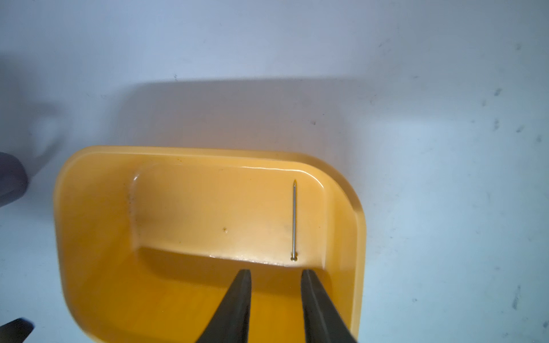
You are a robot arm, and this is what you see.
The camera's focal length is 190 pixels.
tool tip to the single nail seen at (293, 219), distance please
[1] 10 centimeters
[2] 19 centimeters
[3] 36 centimeters
[4] 68 centimeters
1
